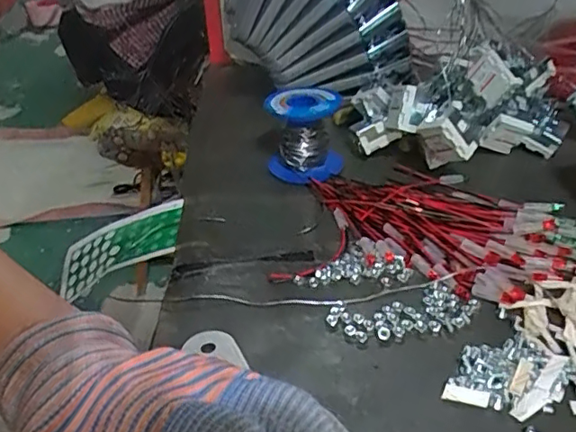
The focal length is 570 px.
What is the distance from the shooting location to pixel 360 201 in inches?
16.97

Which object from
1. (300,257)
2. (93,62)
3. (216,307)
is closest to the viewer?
(216,307)

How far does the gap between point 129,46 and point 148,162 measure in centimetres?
24.5

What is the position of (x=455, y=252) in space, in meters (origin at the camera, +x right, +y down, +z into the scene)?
(0.108, 0.023, 0.365)

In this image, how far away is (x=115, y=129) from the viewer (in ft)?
3.958

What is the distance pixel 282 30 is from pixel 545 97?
253 millimetres

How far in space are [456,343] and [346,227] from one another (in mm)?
124

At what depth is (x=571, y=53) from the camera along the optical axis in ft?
2.089

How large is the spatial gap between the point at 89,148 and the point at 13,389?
2053mm

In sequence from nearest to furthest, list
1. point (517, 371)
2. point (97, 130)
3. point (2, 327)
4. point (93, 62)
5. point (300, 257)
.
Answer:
point (2, 327)
point (517, 371)
point (300, 257)
point (93, 62)
point (97, 130)

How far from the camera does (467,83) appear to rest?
0.483 meters

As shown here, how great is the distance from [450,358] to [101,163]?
1992mm

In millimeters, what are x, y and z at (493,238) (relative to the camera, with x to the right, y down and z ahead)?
(136, 15, 375)

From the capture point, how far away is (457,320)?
32.8cm

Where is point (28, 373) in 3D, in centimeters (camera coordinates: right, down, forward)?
(-10.6, 6.5, 23.2)

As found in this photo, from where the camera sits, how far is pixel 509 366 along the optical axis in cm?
29.3

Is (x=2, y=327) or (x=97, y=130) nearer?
(x=2, y=327)

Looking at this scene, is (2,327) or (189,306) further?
(189,306)

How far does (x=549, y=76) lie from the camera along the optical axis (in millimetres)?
506

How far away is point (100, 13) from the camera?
1081mm

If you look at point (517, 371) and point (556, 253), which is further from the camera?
point (556, 253)

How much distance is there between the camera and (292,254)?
392mm

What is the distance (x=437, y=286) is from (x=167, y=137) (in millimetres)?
957
